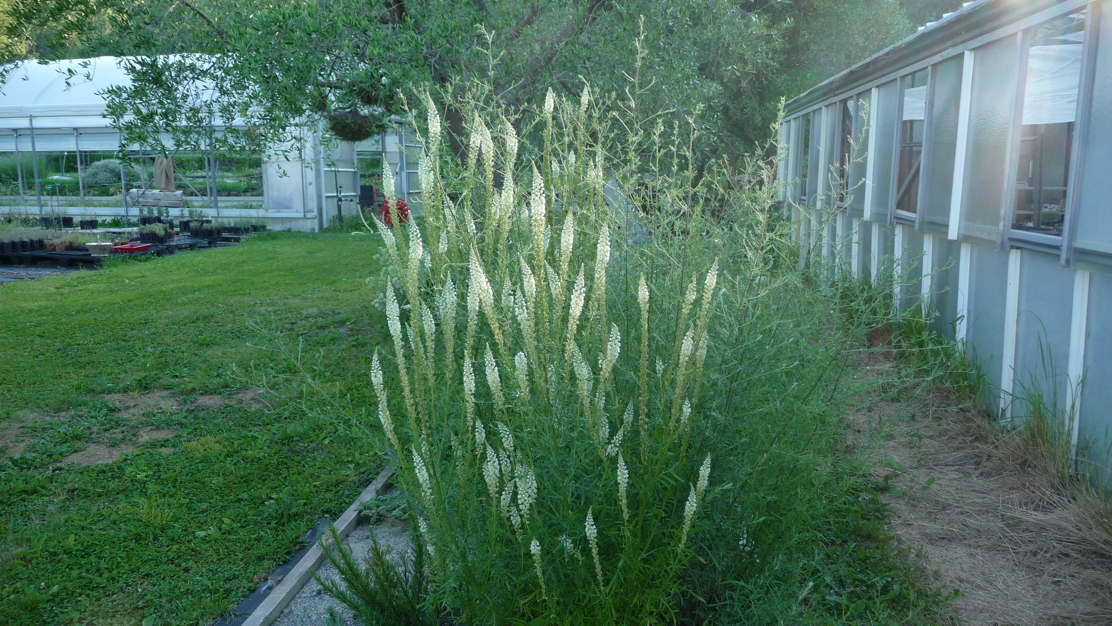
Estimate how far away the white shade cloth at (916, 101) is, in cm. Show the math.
Edges: (915, 87), (913, 120)
Actual span ~ 33.3 cm
Apparent span = sqrt((915 - 913)**2 + (120 - 87)**2) = 33 px
Focal length ~ 790 px
Depth = focal length * actual span / apparent span = 790 * 33.3 / 33 = 797.2 cm
